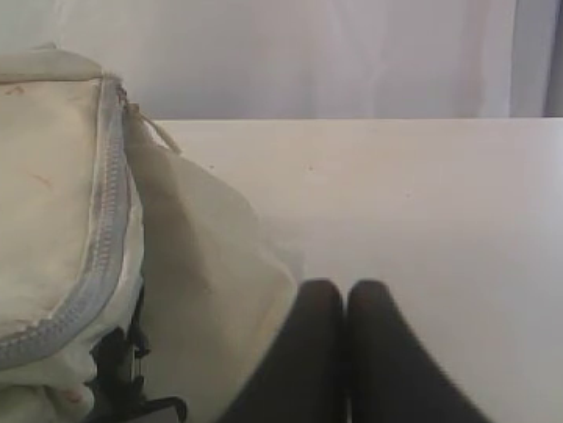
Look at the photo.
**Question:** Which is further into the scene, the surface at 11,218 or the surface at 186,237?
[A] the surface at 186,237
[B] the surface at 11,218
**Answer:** [A]

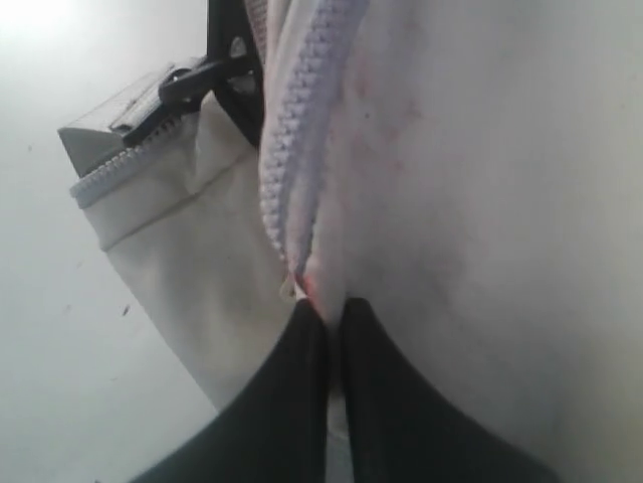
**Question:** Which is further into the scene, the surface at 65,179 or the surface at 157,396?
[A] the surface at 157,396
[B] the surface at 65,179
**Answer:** [B]

